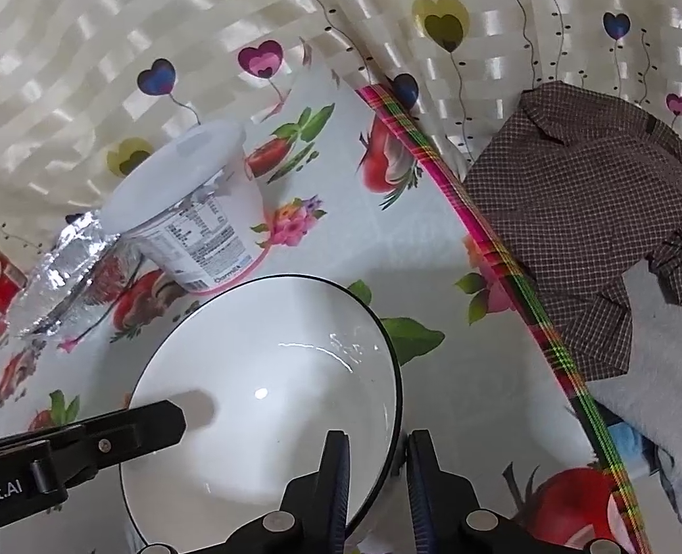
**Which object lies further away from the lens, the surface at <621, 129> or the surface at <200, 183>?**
The surface at <621, 129>

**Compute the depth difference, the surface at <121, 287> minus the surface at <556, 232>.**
-6 centimetres

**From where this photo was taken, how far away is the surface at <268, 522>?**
7 centimetres

